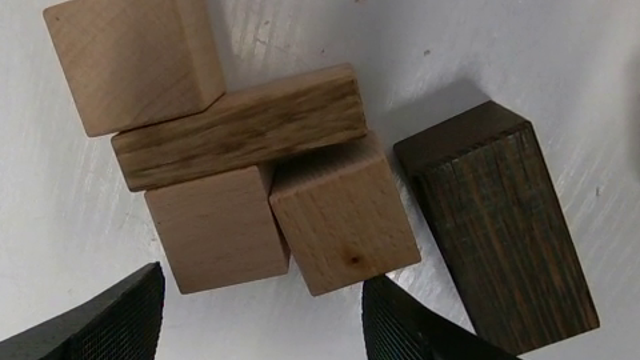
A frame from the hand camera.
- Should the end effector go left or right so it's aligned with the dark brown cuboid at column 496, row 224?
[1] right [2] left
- [1] right
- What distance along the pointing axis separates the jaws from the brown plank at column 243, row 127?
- 1.0 centimetres
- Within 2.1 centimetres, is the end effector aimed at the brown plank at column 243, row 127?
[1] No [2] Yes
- [1] No
